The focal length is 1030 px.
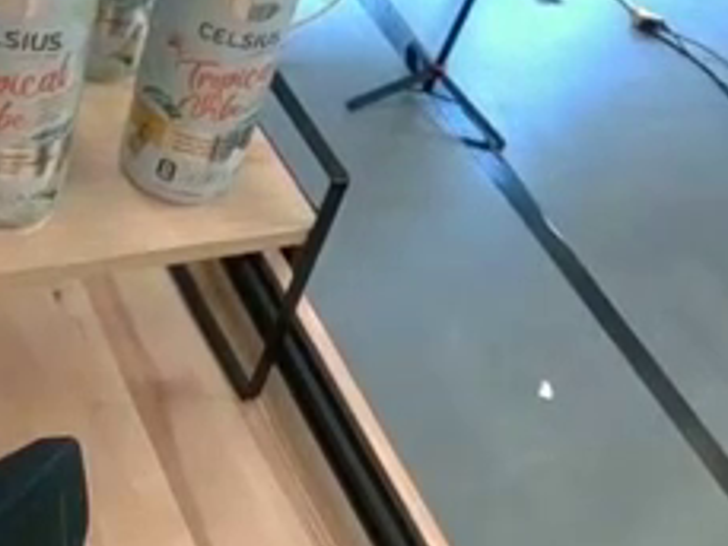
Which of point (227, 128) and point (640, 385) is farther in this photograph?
point (640, 385)

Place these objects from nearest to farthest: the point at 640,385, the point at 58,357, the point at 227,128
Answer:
the point at 227,128
the point at 58,357
the point at 640,385

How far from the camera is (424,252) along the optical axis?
2154 mm

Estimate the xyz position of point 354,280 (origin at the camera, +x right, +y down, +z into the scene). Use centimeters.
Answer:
(-1.6, 1.7, 202.6)

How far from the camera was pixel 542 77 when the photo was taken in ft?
9.378

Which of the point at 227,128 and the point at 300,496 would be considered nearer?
the point at 227,128

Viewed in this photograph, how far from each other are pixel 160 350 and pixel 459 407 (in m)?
1.309

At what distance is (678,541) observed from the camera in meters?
1.833

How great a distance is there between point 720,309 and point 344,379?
1.932 m

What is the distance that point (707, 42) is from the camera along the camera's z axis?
3.415m

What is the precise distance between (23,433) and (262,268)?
0.615 ft

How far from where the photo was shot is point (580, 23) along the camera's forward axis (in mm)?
3182

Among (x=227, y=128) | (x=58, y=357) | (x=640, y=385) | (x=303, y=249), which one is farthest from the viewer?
(x=640, y=385)

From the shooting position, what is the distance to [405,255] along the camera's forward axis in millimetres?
2134

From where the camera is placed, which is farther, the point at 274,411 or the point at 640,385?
the point at 640,385

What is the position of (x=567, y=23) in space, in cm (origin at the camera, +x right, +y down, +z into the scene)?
(62.4, -76.0, 315.5)

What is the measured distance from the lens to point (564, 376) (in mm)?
2038

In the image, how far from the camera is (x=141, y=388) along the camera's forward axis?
59.5 cm

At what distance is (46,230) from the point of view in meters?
0.454

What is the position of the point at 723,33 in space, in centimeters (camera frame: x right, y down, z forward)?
(123.4, -82.0, 352.0)

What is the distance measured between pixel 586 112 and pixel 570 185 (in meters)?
0.372

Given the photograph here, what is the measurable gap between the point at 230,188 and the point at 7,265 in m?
0.119

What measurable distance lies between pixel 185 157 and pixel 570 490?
1.503m
